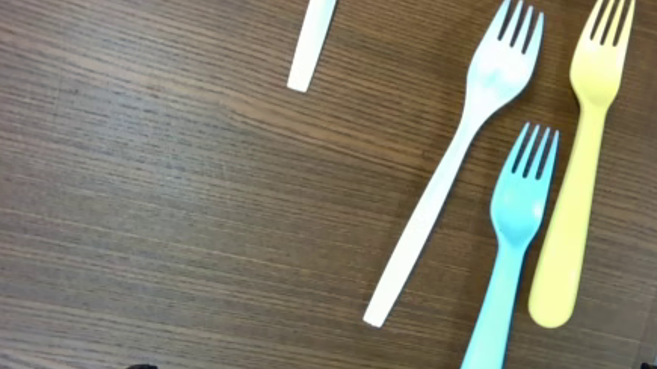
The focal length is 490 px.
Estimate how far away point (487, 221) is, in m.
0.231
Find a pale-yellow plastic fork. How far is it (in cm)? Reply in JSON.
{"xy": [601, 47], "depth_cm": 23.3}
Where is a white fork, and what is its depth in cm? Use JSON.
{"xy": [505, 61], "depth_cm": 21.9}
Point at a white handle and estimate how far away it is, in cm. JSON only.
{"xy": [426, 212], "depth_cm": 22.6}
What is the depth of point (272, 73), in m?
0.220
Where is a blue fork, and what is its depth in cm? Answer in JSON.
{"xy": [521, 192], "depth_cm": 22.8}
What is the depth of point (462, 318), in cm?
22.8
